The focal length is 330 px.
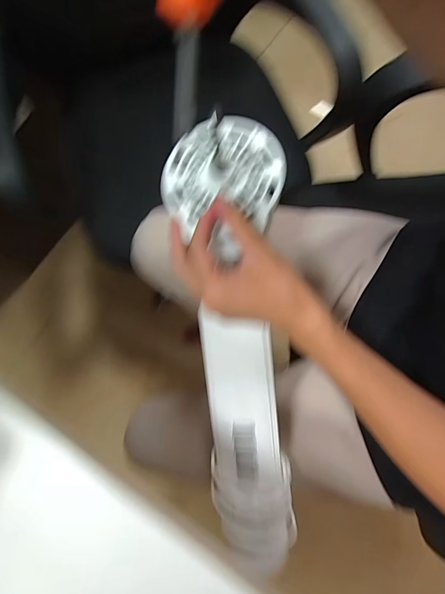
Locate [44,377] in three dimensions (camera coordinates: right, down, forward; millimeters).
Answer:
(-522, 237, 979)

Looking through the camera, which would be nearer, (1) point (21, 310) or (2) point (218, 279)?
(2) point (218, 279)

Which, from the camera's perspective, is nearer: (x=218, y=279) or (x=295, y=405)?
(x=218, y=279)

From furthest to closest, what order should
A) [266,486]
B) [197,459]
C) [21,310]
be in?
1. [21,310]
2. [197,459]
3. [266,486]

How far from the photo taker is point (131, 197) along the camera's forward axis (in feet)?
2.75

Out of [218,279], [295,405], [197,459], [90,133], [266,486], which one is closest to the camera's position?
[218,279]

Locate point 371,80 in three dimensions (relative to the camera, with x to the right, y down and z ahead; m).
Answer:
(0.208, -0.303, 0.466)

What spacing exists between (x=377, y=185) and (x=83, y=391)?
945 mm

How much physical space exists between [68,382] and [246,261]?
3.002 ft

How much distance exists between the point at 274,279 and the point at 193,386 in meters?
0.86

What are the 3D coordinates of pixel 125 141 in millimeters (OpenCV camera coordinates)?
(-221, -352, 758)

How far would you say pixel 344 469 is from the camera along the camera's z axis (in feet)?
1.30

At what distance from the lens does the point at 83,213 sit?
840 millimetres

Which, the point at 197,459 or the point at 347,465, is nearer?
the point at 347,465

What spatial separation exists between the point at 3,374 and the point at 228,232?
36.06 inches

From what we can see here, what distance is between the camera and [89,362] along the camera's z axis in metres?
1.03

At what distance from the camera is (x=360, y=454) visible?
15.48 inches

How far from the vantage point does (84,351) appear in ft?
3.38

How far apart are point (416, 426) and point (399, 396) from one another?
0.03m

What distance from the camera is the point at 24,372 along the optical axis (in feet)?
3.14

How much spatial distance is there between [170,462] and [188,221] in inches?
13.56

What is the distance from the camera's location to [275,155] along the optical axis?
1.075ft

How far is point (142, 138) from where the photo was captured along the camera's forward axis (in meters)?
0.76
